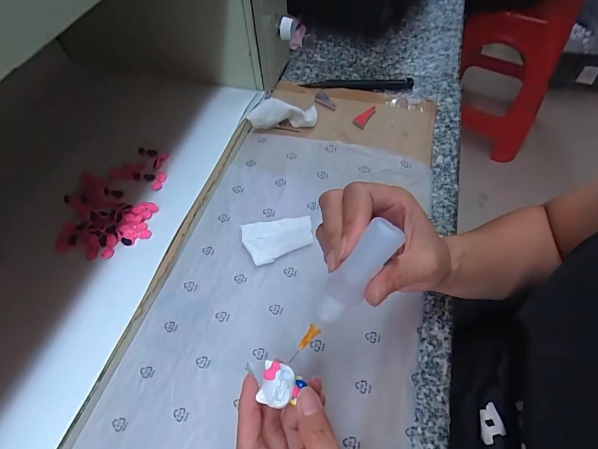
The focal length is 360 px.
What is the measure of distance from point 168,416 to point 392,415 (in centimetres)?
16.7

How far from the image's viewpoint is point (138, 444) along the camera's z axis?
260 mm

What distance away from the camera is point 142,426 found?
266mm

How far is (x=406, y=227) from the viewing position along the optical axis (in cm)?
21.9

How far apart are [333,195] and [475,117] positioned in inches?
58.77

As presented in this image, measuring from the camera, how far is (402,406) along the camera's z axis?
275 millimetres

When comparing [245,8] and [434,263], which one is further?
[245,8]

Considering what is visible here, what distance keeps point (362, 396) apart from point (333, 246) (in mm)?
135

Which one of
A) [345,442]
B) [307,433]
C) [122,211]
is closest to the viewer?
[307,433]

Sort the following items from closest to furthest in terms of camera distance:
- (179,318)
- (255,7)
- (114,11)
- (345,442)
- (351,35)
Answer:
(345,442), (179,318), (255,7), (114,11), (351,35)

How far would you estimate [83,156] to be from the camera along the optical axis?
2.086 feet

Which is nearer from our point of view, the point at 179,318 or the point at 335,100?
the point at 179,318

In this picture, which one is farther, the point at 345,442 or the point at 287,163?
the point at 287,163

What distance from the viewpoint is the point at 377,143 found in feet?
1.45

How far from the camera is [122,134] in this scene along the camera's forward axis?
24.21 inches

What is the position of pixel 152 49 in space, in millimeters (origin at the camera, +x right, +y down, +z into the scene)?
(-200, -239, 493)

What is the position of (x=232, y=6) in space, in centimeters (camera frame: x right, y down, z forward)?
(-7.2, -23.6, 39.0)

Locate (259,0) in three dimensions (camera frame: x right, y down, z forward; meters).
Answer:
(-0.043, -0.247, 0.399)

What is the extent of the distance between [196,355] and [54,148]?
1.728 feet

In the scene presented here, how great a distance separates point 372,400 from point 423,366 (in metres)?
0.06

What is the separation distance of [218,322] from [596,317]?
0.878 ft

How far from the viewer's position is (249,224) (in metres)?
0.36

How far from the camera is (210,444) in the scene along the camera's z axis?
0.25m
